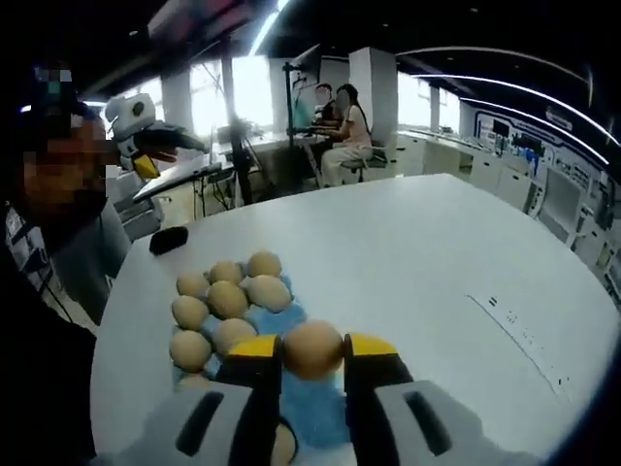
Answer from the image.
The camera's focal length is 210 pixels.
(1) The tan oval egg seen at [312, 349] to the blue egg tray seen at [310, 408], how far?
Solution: Roughly 7.4 cm.
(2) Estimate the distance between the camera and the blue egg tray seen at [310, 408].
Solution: Roughly 11.7 cm.
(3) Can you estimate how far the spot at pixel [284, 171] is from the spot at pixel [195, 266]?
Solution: Roughly 195.9 cm.
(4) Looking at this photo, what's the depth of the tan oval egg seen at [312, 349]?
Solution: Roughly 9.7 cm.
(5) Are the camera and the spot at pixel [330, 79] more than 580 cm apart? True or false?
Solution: False.
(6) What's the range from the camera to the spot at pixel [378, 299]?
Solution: Roughly 23.9 cm.
